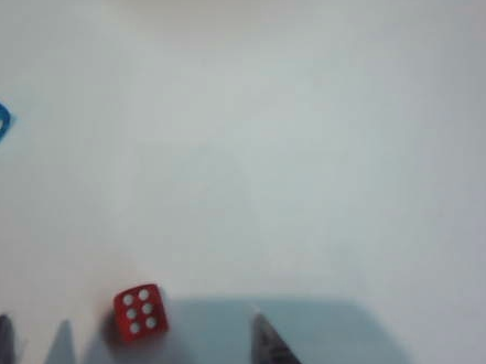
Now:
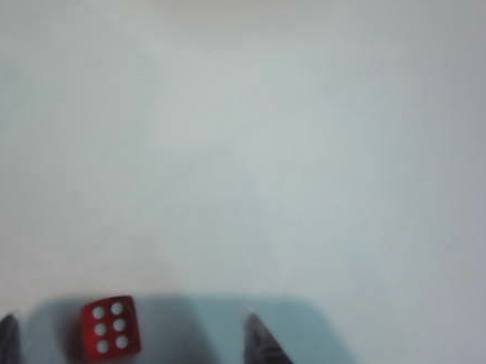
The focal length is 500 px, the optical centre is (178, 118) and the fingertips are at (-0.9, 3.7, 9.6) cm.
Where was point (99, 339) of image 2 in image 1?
[131, 322]
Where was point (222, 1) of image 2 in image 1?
[210, 14]
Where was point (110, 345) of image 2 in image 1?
[141, 326]
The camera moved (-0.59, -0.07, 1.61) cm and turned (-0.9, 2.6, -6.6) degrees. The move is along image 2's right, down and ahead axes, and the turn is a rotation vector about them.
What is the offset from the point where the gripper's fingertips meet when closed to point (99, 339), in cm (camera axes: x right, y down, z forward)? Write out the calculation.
In image 1: (131, 322)
Lens distortion: small
Corrected for the turn = (131, 322) rotated by (0.9, -2.6, 6.6) degrees = (86, 306)
Shift in y = 306 - 339 = -33 px
Pixels from centre = 306 - 118 = 188 px
Depth = (focal length * move down - pixels from centre * move ahead) / shift = (500 * (-0.07) - 188 * 1.61) / (-33) = (-35 - 302.68) / (-33) = -337.68 / (-33) = 10.2 cm
Right of the camera = (x - centre x) * depth / focal length = (99 - 178) * 10.2 / 500 = -1.6 cm
Down from the camera = (y - centre y) * depth / focal length = (339 - 118) * 10.2 / 500 = 4.5 cm
Offset = (right, down, depth) - fingertips = (-1.6, 4.5, 10.2) - (-0.9, 3.7, 9.6) = (-0.7, 0.8, 0.6) cm
Between the fingers? yes
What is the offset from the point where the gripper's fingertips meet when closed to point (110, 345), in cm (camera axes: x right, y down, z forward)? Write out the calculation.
In image 1: (141, 326)
Lens distortion: small
Corrected for the turn = (141, 326) rotated by (0.9, -2.6, 6.6) degrees = (95, 311)
Shift in y = 311 - 345 = -34 px
Pixels from centre = 311 - 118 = 193 px
Depth = (focal length * move down - pixels from centre * move ahead) / shift = (500 * (-0.07) - 193 * 1.61) / (-34) = (-35 - 310.73) / (-34) = -345.73 / (-34) = 10.2 cm
Right of the camera = (x - centre x) * depth / focal length = (110 - 178) * 10.2 / 500 = -1.4 cm
Down from the camera = (y - centre y) * depth / focal length = (345 - 118) * 10.2 / 500 = 4.6 cm
Offset = (right, down, depth) - fingertips = (-1.4, 4.6, 10.2) - (-0.9, 3.7, 9.6) = (-0.5, 0.9, 0.6) cm
Between the fingers? maybe
